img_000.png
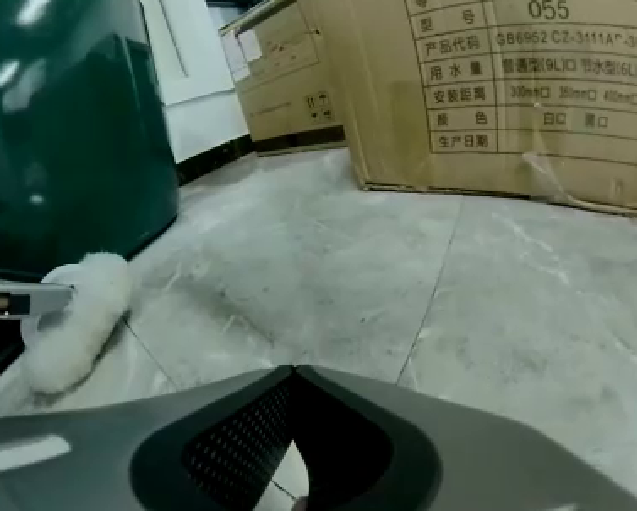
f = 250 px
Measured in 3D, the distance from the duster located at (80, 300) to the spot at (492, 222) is 47 centimeters.
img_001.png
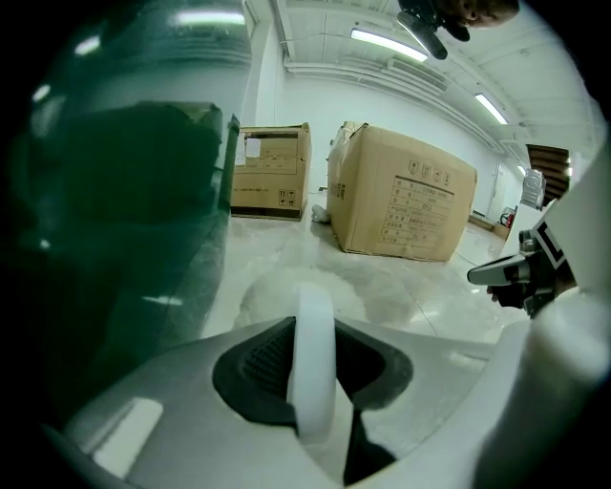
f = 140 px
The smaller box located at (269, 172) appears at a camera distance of 72 centimeters.
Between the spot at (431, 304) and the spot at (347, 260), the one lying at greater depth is the spot at (347, 260).
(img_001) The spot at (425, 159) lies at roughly 35 centimeters from the camera.
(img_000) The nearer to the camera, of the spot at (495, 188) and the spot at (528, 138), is the spot at (528, 138).
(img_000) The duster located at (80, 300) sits 21 centimeters from the camera.
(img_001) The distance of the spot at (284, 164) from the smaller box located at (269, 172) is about 9 centimeters.
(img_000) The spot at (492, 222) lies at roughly 26 centimeters from the camera.
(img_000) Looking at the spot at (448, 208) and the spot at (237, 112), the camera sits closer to the spot at (448, 208).
